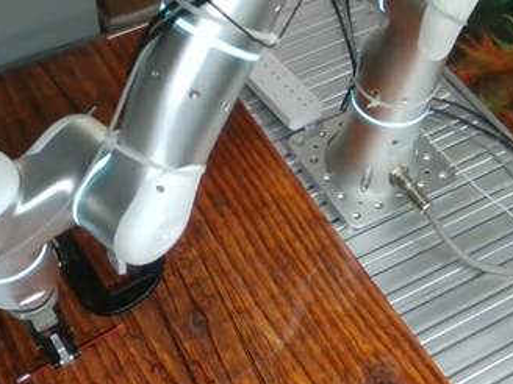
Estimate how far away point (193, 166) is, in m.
0.69
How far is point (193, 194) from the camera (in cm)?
72.3
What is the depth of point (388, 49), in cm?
100.4
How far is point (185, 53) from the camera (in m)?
0.63
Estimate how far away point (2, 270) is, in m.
0.75
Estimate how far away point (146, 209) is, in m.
0.69
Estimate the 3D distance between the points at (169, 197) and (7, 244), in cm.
17.1
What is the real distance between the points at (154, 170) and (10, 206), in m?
0.14
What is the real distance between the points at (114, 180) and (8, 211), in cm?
10.5
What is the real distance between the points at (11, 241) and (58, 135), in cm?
11.7
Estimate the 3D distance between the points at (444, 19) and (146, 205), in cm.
50.1
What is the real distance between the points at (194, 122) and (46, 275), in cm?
26.7
